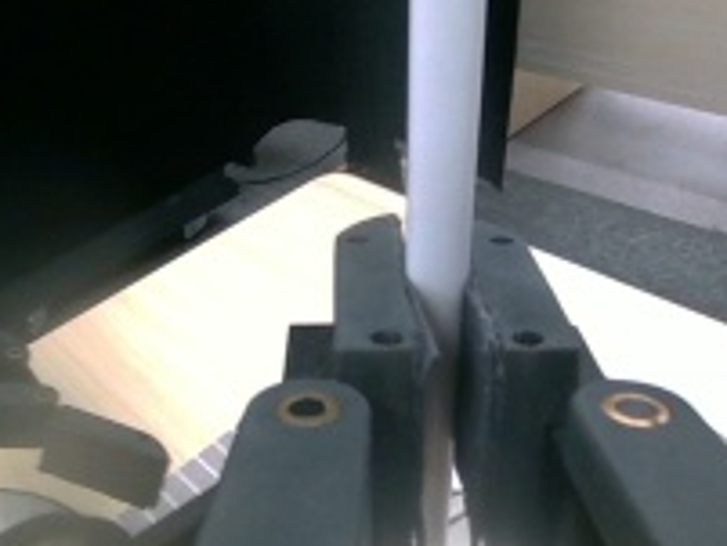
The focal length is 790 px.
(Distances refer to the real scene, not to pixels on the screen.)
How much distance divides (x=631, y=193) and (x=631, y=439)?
1818 millimetres

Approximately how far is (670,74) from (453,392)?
5.359ft

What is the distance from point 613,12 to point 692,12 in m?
0.16

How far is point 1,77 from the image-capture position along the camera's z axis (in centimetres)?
129.6

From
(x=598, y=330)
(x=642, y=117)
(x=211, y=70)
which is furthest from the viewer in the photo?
(x=642, y=117)

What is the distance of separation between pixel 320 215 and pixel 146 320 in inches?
6.28

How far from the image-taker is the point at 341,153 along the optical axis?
6.040ft

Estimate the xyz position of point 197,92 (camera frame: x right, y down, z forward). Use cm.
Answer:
(-34.6, -37.8, 161.4)

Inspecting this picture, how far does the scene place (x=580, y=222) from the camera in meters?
1.70

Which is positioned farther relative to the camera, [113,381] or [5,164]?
[5,164]

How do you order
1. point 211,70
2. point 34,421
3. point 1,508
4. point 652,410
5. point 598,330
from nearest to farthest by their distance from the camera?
point 652,410 < point 34,421 < point 1,508 < point 598,330 < point 211,70

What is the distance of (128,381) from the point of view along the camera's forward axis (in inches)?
18.88

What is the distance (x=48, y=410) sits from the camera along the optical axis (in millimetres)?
245

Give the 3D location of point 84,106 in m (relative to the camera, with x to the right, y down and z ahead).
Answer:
(-0.516, -0.309, 1.433)

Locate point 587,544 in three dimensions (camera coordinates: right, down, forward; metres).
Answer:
(0.021, 0.025, 0.075)

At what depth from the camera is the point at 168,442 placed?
437mm

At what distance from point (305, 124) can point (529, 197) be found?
56.5 cm

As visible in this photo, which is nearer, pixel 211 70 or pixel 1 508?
pixel 1 508

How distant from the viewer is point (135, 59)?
1.48 meters

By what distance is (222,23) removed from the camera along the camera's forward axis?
1589 millimetres

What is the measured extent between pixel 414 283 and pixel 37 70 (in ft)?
4.65

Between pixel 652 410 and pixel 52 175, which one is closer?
pixel 652 410

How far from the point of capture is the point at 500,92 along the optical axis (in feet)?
4.65
